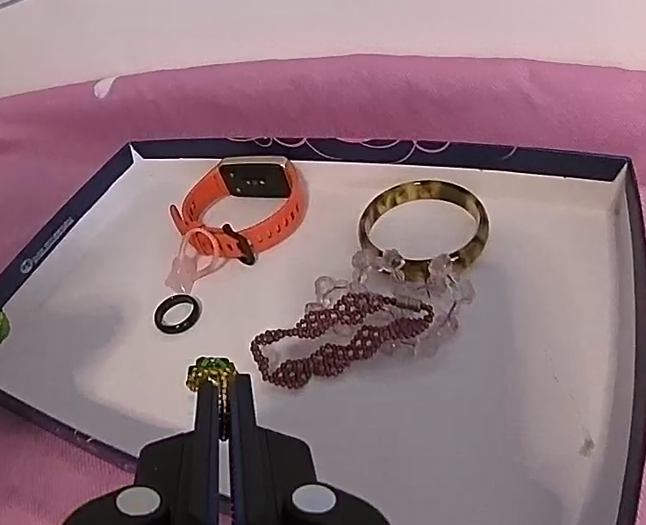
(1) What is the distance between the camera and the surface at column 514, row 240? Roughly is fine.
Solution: 24 cm
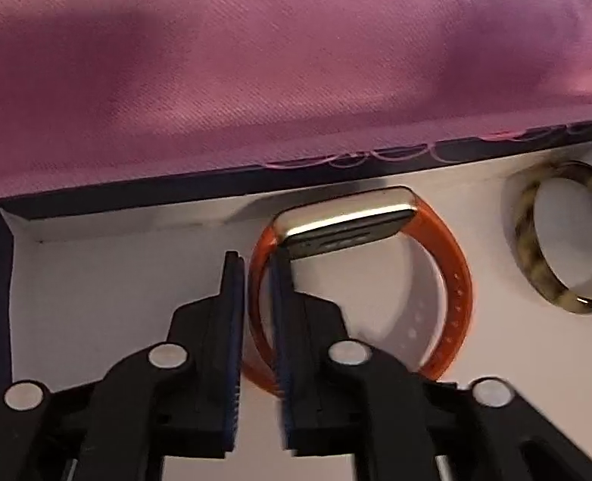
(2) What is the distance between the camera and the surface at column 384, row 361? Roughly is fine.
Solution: 8 cm
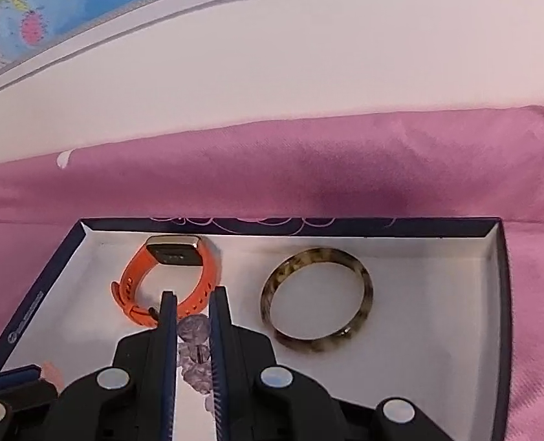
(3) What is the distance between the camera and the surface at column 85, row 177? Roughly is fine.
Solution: 36 cm
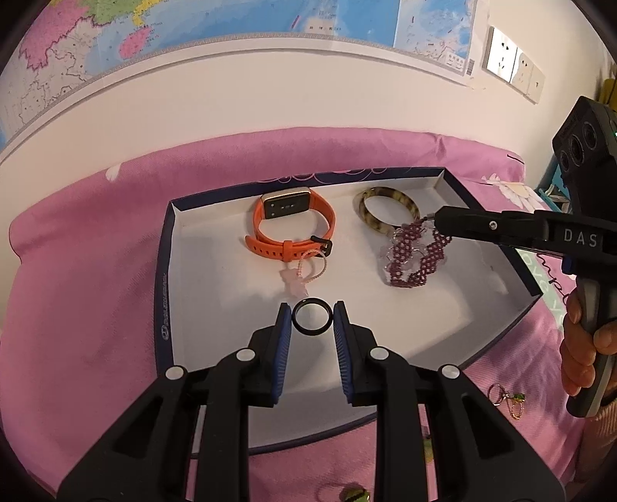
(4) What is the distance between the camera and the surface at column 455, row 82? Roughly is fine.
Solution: 23 cm
